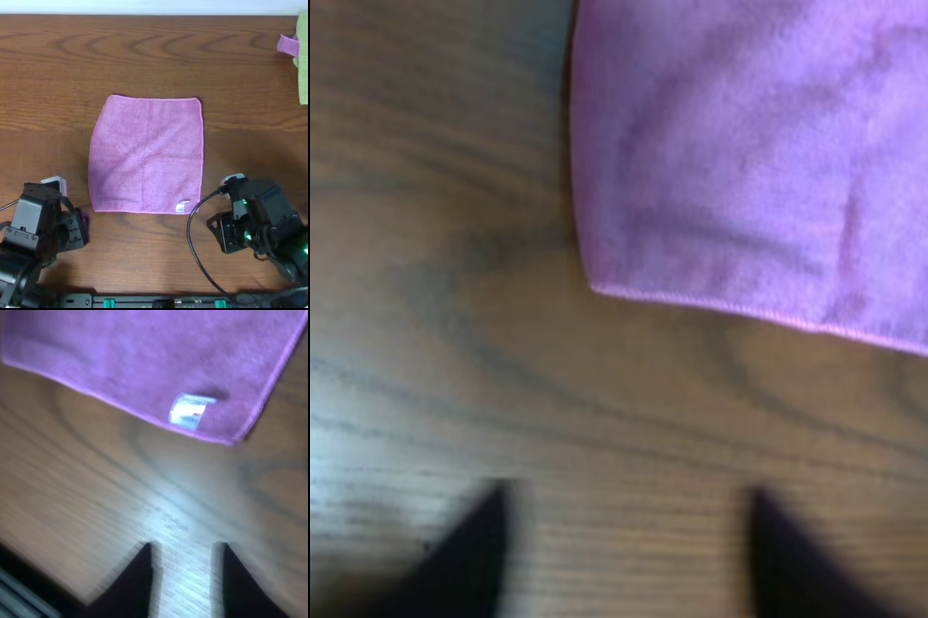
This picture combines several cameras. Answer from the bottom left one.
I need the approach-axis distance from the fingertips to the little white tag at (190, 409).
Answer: 11.8 centimeters
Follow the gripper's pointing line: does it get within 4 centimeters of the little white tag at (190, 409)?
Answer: Yes
